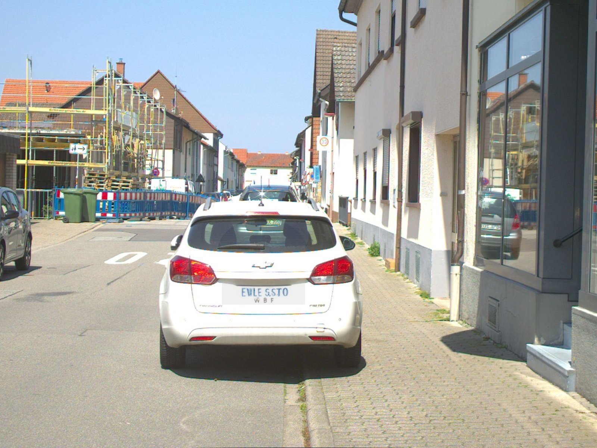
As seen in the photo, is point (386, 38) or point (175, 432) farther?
point (386, 38)

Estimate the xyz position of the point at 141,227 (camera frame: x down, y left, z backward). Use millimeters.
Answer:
(100, 4799, -39170)

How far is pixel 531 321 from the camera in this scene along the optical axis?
457 inches

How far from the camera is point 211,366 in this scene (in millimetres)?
11675

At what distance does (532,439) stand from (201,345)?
3.30 m

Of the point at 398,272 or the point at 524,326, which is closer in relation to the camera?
the point at 524,326

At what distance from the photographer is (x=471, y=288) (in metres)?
15.6

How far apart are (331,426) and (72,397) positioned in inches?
86.5

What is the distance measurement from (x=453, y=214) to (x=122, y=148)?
107ft

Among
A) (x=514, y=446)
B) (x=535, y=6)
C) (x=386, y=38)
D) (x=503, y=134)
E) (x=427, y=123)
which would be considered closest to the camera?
(x=514, y=446)

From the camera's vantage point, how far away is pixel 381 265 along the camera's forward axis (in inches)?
1017

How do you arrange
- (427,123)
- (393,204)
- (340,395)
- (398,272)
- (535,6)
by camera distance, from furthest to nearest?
1. (393,204)
2. (398,272)
3. (427,123)
4. (535,6)
5. (340,395)

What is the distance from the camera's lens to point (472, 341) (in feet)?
43.7

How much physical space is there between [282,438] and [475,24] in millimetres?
8859

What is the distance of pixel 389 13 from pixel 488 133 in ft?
58.4

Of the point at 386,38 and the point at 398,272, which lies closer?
the point at 398,272

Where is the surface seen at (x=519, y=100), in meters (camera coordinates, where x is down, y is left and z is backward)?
(-1.25, -2.26, -13.05)

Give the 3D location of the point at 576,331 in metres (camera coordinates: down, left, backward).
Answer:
(0.91, -2.38, -10.94)

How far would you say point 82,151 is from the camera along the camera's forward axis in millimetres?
51697

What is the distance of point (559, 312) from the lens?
434 inches

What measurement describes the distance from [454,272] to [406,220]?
639cm

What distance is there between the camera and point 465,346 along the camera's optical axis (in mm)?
12965

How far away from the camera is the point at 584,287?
11.0 m
